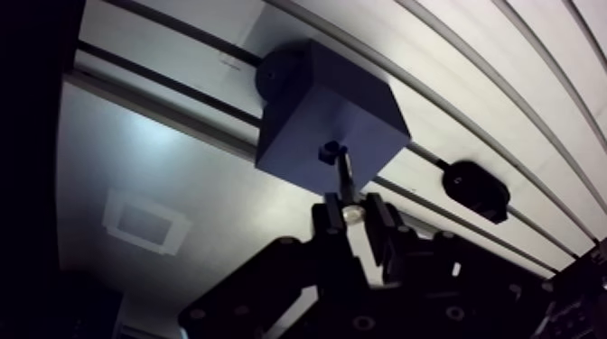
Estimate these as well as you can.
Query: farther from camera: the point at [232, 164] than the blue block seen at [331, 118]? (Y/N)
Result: Y
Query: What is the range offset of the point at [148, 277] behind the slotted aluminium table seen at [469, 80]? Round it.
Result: 8 inches
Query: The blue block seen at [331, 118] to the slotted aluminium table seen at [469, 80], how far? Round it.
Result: 6 inches
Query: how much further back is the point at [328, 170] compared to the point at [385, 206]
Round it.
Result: 3 inches
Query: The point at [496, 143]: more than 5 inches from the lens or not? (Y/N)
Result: Y
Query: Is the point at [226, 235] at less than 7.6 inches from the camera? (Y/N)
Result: N
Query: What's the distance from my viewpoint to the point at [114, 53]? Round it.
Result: 10 inches
